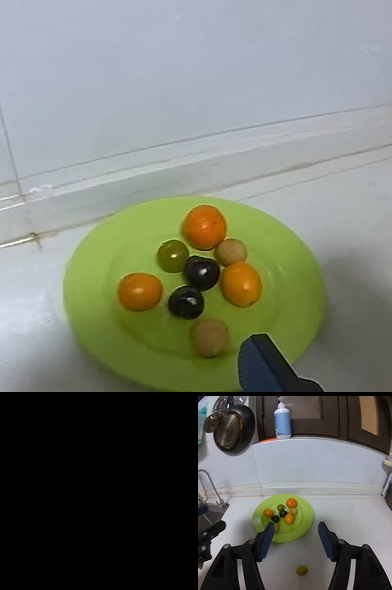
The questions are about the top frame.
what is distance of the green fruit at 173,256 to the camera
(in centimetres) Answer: That's 33.9cm.
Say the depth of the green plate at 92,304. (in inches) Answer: It's about 11.9in away.
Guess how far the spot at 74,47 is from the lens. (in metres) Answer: The camera is 0.322m from the spot at 74,47.
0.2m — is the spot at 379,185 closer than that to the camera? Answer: no
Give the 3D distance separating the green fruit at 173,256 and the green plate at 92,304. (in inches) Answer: About 3.1in, straight-line.
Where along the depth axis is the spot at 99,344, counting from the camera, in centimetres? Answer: It's about 26.9cm away.
